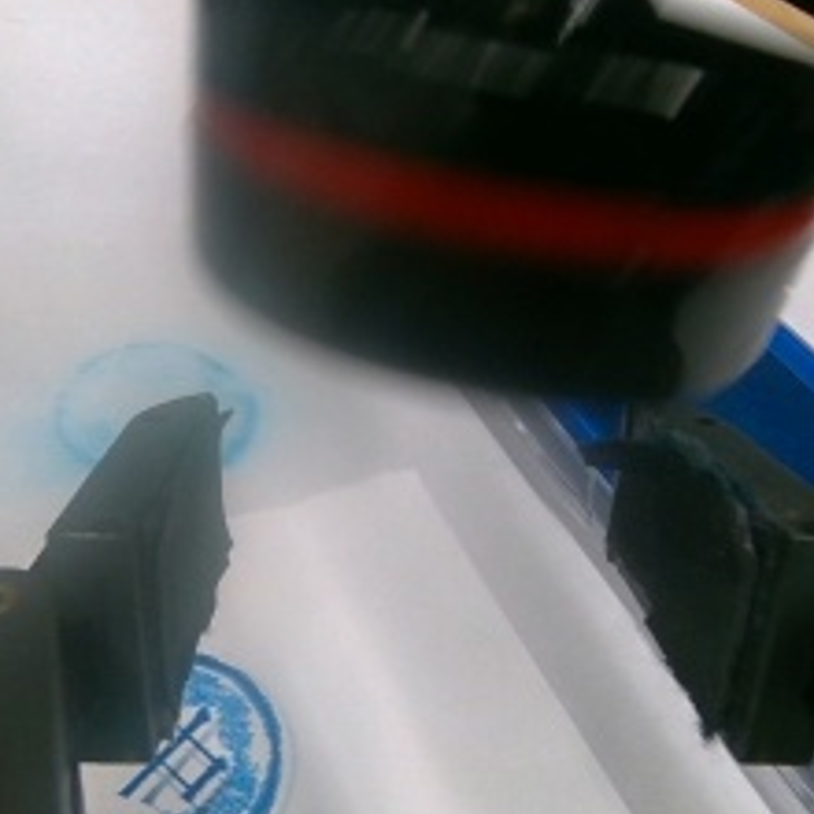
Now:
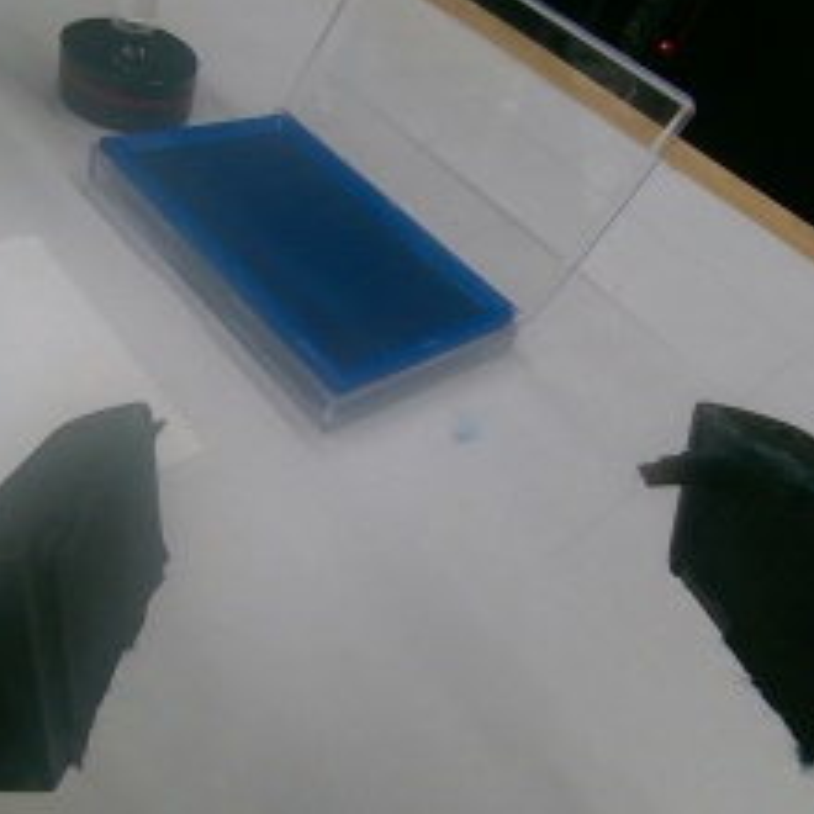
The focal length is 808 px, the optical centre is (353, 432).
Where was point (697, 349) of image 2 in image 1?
out of view
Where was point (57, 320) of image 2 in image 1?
[446, 614]
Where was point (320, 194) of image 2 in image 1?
[786, 406]
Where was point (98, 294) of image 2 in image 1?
[493, 566]
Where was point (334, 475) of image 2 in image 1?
out of view
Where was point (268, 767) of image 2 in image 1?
out of view
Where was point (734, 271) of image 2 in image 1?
out of view
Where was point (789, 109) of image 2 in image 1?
out of view
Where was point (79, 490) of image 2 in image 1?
on the gripper
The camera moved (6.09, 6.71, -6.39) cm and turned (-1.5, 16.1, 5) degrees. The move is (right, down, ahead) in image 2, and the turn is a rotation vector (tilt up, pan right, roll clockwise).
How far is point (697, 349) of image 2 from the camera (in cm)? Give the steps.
In image 1: out of view, so can't triangulate
Depth ≈ 32.2 cm
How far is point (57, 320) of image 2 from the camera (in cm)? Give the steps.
In image 1: (446, 614)
Lens distortion: small
Corrected for the turn = (446, 614) rotated by (1.5, -16.1, -5) degrees = (232, 594)
Shift in y = 594 − 320 = 274 px
Pixels from centre = 594 − 432 = 162 px
Depth = (focal length × move down − pixels from centre × move ahead) ÷ shift = (808 × 6.71 − 162 × (-6.39)) ÷ 274 = (5421.68 − (-1035.18)) ÷ 274 = 6456.86 ÷ 274 = 23.6 cm
